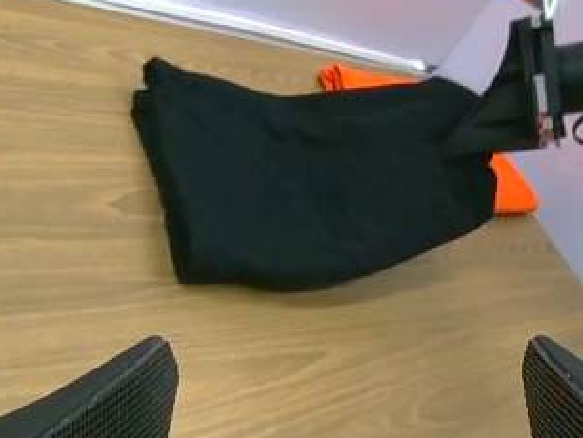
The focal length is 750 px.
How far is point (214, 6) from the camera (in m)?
0.794
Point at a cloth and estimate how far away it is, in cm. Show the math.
Position in the image: (315, 191)
Endpoints: (154, 170), (494, 193)
Span in pixels = sqrt((494 - 154)^2 + (193 - 170)^2) = 341 px
Physical span: about 27.8 cm
Distance = focal length * physical span / span in pixels = 750 * 27.8 / 341 = 61.1 cm
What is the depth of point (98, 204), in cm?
52.2
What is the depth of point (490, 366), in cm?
67.5
